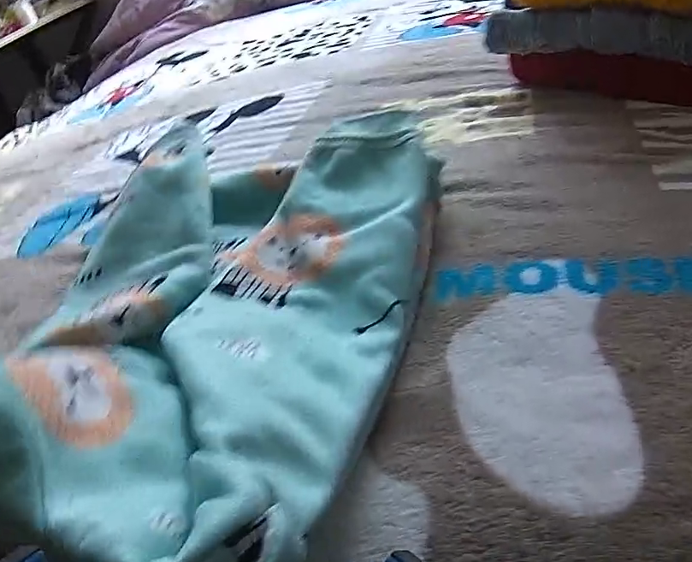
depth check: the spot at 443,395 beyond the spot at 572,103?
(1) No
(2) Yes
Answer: (1)
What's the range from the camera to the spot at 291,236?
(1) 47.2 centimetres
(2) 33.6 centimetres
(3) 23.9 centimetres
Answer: (2)
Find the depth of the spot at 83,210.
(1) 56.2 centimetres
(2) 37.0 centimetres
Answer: (1)
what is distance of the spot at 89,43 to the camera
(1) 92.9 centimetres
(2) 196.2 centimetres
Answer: (2)
